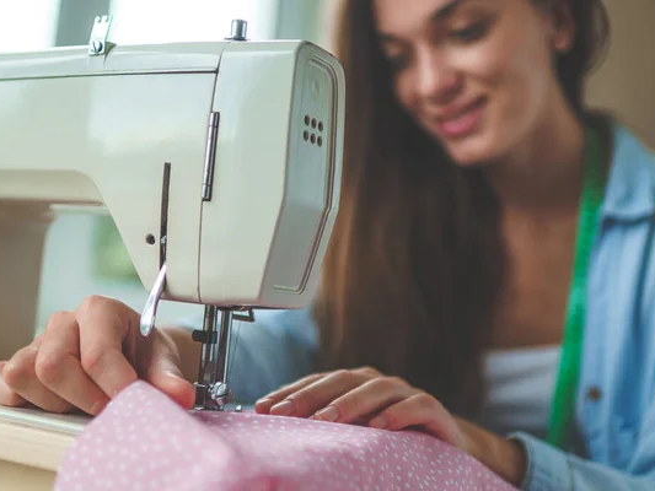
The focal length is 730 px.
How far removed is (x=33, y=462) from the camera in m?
0.51

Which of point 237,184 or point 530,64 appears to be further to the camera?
point 530,64

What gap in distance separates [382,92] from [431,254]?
33cm

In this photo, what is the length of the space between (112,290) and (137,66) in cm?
80

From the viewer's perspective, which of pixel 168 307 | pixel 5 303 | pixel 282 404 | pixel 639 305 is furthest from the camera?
pixel 168 307

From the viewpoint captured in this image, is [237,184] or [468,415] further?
[468,415]

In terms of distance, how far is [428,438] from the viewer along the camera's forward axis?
1.94 feet

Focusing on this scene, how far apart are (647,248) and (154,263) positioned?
862 millimetres

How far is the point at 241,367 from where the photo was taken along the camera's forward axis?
1266 mm

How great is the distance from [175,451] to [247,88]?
0.33 m

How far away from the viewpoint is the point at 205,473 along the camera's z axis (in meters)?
0.35

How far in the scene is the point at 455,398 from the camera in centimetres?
133

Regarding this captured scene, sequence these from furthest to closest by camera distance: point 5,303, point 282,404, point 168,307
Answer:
point 168,307, point 5,303, point 282,404

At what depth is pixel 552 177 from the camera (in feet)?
4.33

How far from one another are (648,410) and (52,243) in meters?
1.07

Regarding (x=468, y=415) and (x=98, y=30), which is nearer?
(x=98, y=30)

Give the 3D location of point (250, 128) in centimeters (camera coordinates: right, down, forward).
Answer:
(-6, -10, 59)

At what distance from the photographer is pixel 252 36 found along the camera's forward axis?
1411 millimetres

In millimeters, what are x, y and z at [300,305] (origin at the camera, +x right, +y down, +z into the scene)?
(-24, 52, 637)

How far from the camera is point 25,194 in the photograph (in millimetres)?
707

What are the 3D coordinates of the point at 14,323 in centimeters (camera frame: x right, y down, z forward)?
(-36, 9, 84)

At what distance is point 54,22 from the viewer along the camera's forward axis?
4.56 feet

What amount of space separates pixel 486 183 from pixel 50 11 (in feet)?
2.94
